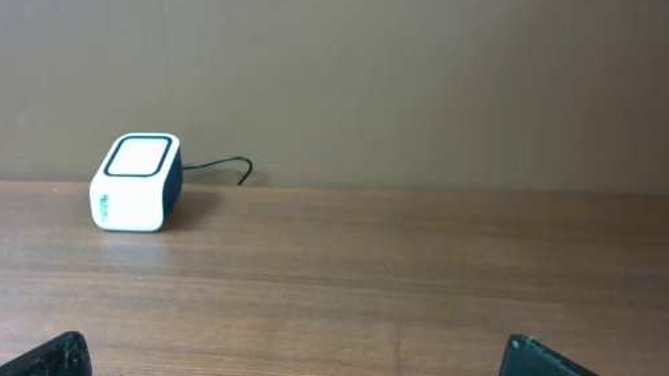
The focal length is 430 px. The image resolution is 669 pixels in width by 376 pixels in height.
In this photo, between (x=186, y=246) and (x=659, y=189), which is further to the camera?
(x=659, y=189)

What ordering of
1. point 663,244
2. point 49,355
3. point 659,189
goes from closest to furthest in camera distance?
1. point 49,355
2. point 663,244
3. point 659,189

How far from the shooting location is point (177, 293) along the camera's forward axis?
0.394 metres

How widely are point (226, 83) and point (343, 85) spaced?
0.161 m

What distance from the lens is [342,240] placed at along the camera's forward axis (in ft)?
1.632

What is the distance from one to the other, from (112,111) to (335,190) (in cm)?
34.4

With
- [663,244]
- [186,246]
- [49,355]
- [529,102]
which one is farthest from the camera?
[529,102]

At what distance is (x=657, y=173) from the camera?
0.635 metres

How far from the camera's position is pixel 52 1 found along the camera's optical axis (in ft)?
1.761

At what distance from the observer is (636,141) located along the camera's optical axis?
61.6cm

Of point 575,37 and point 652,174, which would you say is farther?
point 652,174

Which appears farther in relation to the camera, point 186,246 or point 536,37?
point 536,37

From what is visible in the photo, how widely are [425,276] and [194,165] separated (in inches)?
14.88

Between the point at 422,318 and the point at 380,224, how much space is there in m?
0.169

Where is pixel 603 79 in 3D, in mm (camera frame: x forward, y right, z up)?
(582, 343, 138)

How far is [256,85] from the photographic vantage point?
58.4cm

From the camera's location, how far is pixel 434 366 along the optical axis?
33.2cm

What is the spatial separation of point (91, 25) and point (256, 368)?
19.77 inches

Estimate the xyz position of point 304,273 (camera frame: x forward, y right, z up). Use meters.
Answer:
(0.434, -0.032, -0.087)

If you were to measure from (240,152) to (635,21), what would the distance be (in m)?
0.527

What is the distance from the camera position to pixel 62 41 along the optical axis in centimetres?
55.7

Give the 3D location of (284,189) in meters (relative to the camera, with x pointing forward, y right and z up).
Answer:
(0.620, -0.074, -0.002)

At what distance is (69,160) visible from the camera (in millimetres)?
627
